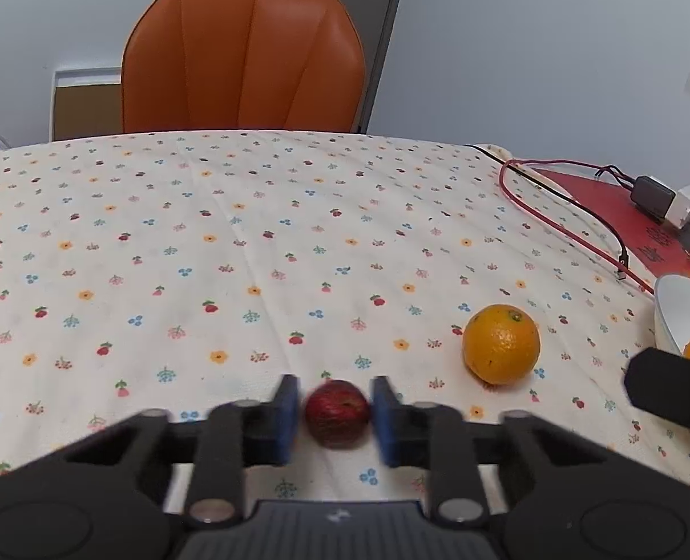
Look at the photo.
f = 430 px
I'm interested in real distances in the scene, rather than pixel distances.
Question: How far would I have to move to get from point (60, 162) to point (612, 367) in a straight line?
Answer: ~44.3 centimetres.

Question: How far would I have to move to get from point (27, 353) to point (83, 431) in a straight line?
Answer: ~5.4 centimetres.

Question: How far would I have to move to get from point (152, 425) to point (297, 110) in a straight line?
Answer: ~84.5 centimetres.

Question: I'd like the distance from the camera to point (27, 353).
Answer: ~15.2 centimetres.

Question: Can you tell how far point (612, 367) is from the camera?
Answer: ~22.9 centimetres.

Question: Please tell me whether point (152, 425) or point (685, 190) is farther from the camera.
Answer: Point (685, 190).

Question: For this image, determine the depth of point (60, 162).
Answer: ~28.9 centimetres.

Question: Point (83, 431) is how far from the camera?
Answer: ~13.4 centimetres.

